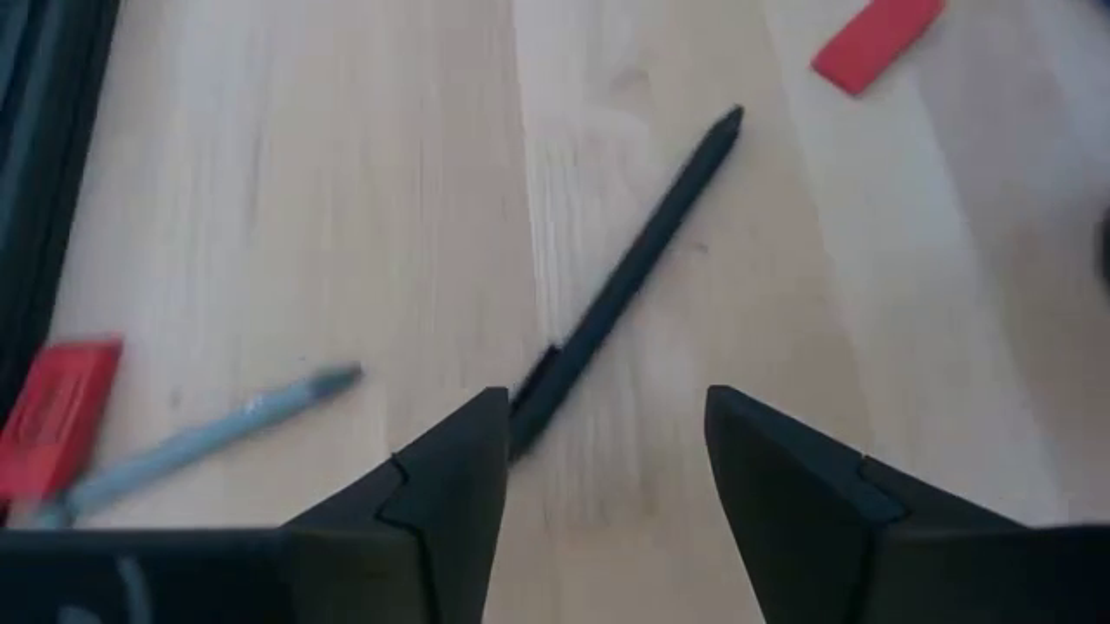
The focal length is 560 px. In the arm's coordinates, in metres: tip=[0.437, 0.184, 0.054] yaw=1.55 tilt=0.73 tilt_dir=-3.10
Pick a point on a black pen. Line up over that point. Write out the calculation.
Black pen: pixel (545, 389)
Where the gripper would land: (606, 453)
Error right in the picture ≈ -0.017 m
Error up in the picture ≈ 0.017 m
Picture right, in the arm's axes = (cos(yaw), sin(yaw)) = (cos(1.55), sin(1.55)) = (0.021, 1.000)
Picture up, in the arm's axes = (-sin(yaw), cos(yaw)) = (-1.000, 0.021)
Move = error right * picture right + error up * picture up = -0.017 * (0.021, 1.000) + 0.017 * (-1.000, 0.021) = (-0.017, -0.017) m
Goal = tip + move = (0.437, 0.184) + (-0.017, -0.017) = (0.420, 0.167) m
Length of the move = sqrt((-0.017)^2 + (-0.017)^2) = 0.024 m
Lined up already (within 0.02 m)? 0.024 >= 0.02, so no
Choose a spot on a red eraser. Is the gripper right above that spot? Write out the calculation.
Red eraser: pixel (47, 435)
Where the gripper would land: (606, 453)
Error right in the picture ≈ -0.154 m
Error up in the picture ≈ 0.003 m
Picture right, in the arm's axes = (cos(yaw), sin(yaw)) = (cos(1.55), sin(1.55)) = (0.021, 1.000)
Picture up, in the arm's axes = (-sin(yaw), cos(yaw)) = (-1.000, 0.021)
Move = error right * picture right + error up * picture up = -0.154 * (0.021, 1.000) + 0.003 * (-1.000, 0.021) = (-0.006, -0.154) m
Goal = tip + move = (0.437, 0.184) + (-0.006, -0.154) = (0.431, 0.030) m
Length of the move = sqrt((-0.006)^2 + (-0.154)^2) = 0.154 m
Lined up (within 0.02 m)? 0.154 >= 0.02, so no
